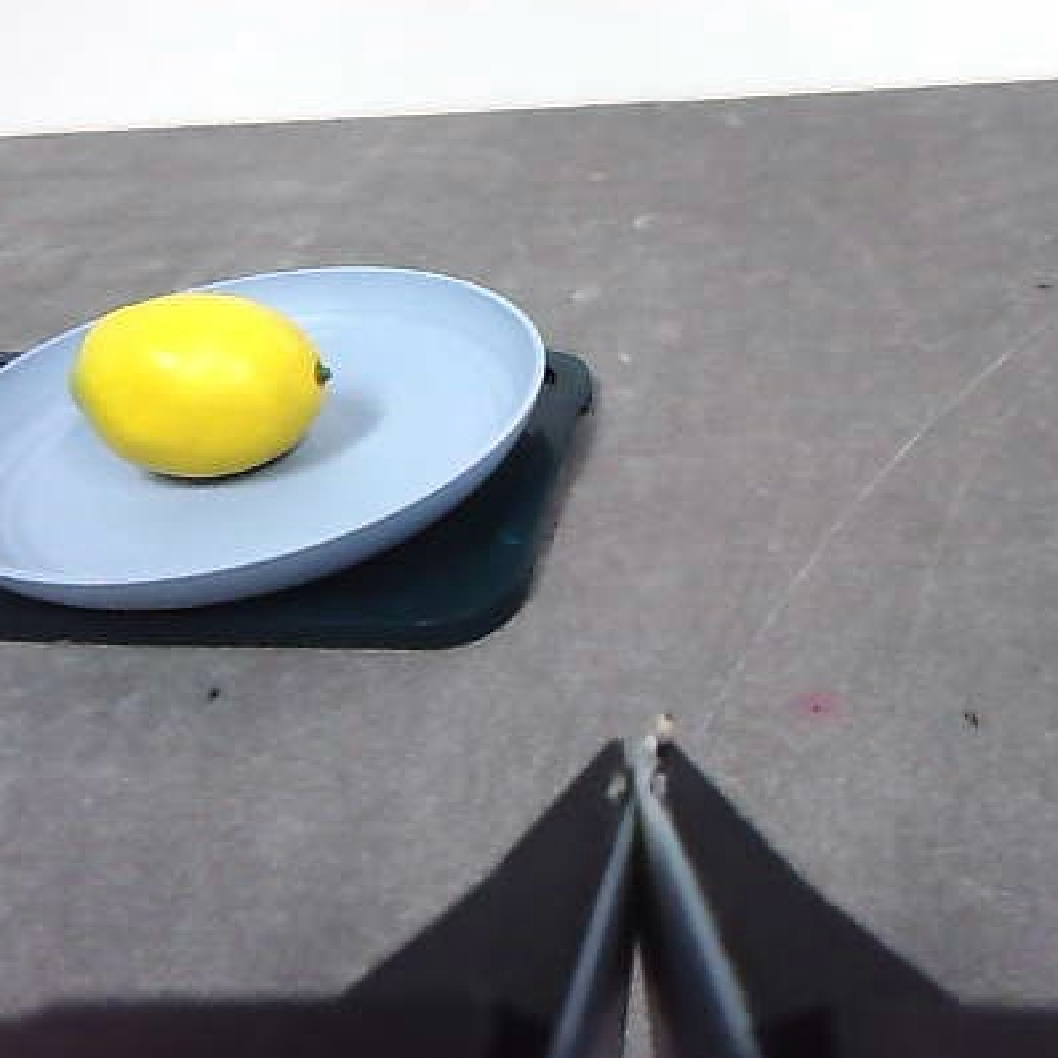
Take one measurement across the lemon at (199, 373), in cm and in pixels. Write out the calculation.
Physical span ≈ 5.6 cm
Edges: (199, 294), (199, 475)
Span in pixels = 475 - 294 = 181 px
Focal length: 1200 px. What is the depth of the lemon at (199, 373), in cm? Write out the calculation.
Depth = focal length × physical span / span in pixels = 1200 × 5.6 / 181 = 37.1 cm
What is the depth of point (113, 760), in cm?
30.5
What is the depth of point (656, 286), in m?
0.514
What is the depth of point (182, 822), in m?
0.286
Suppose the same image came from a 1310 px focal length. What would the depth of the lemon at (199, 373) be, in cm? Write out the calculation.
Depth = focal length × physical span / span in pixels = 1310 × 5.6 / 181 = 40.5 cm
